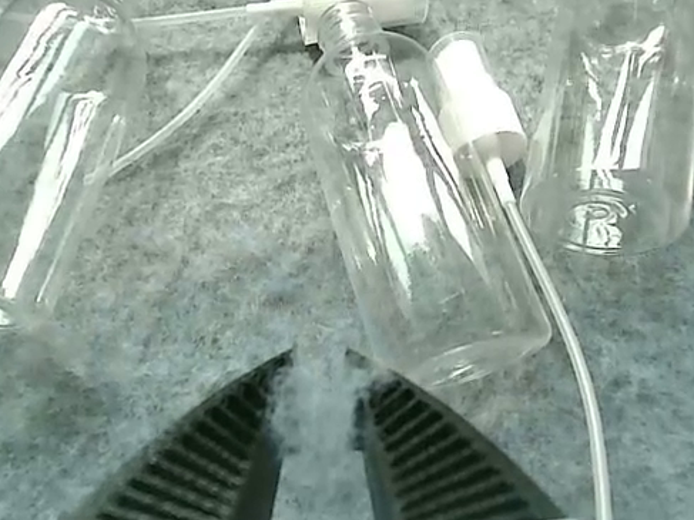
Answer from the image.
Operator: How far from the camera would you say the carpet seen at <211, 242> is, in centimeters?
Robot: around 18.7 cm
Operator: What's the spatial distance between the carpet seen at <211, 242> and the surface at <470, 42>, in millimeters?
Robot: around 102 mm
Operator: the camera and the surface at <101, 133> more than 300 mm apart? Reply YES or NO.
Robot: NO
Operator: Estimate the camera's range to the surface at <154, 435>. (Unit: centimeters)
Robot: around 16.3 cm
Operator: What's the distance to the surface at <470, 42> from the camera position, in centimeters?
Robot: around 20.3 cm
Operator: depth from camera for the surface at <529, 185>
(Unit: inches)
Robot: around 7.3 in
